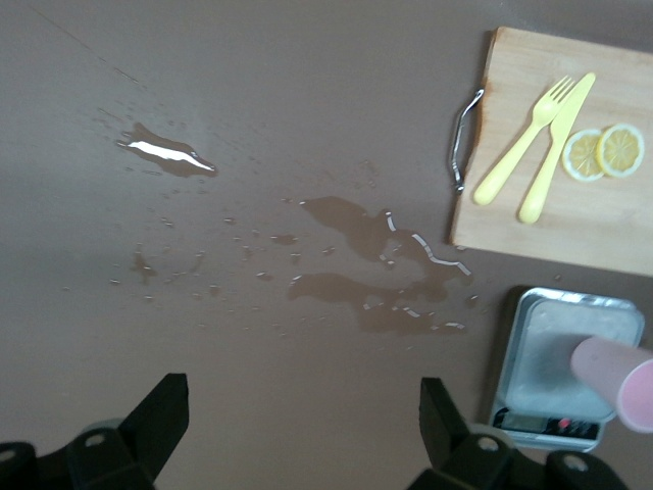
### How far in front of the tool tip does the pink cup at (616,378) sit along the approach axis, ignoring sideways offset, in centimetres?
21.6 cm

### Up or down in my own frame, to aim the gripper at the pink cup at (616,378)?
Down

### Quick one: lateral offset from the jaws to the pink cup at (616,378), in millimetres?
Right 293 mm

